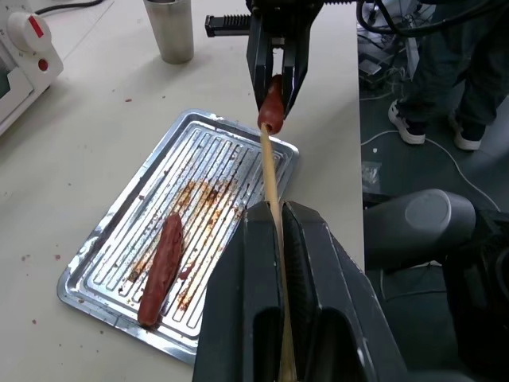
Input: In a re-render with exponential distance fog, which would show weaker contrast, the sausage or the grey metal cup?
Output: the grey metal cup
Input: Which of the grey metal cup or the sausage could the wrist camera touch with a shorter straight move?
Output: the sausage
